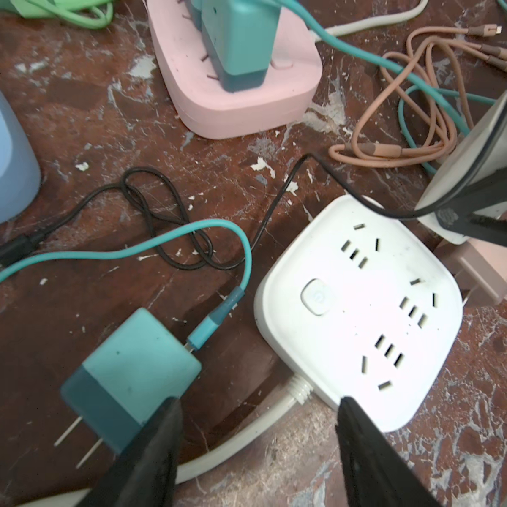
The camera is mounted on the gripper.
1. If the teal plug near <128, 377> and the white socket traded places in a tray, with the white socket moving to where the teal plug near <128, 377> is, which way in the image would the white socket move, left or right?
left
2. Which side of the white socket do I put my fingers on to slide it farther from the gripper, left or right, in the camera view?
left
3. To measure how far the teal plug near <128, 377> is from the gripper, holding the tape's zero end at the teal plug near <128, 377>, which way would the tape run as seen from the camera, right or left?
right
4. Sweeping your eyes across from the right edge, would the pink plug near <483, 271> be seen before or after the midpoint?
before
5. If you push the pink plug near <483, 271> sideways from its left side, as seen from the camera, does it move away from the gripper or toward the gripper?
away from the gripper
